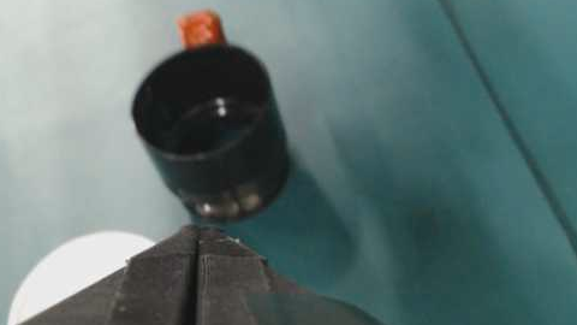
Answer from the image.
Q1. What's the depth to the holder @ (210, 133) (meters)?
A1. 0.424 m

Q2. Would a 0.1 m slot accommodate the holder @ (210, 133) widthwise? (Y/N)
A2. Y

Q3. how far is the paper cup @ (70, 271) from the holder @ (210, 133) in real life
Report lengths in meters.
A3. 0.129 m

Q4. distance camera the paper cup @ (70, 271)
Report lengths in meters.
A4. 0.339 m

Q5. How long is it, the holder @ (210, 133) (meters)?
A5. 0.093 m

